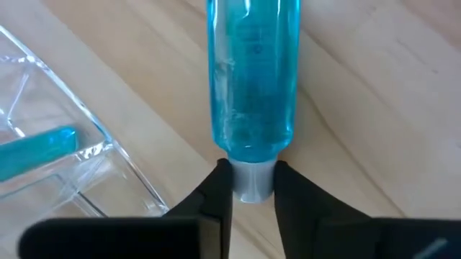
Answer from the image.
the small blue tube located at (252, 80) from gripper fingertips = 0.04 meters
